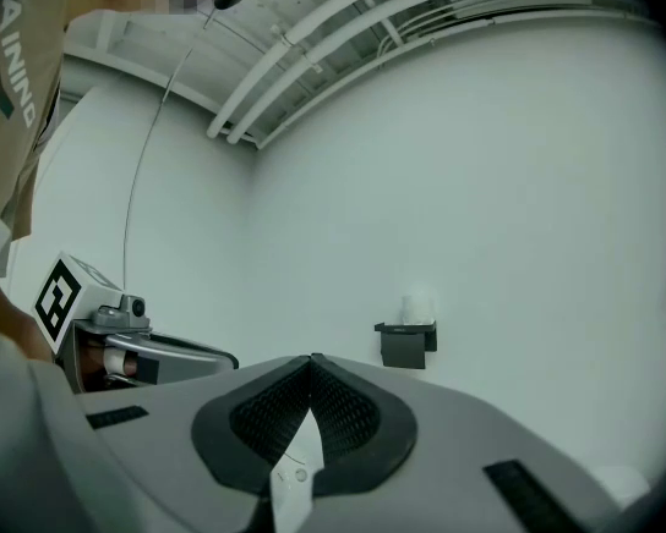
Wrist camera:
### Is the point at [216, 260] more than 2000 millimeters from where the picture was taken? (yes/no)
no

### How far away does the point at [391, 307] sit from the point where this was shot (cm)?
65.0 centimeters

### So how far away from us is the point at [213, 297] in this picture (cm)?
105.0 centimeters

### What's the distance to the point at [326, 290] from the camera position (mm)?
822 millimeters

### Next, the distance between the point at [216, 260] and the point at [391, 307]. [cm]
110.9 centimeters

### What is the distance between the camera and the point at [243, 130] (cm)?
113.7 centimeters

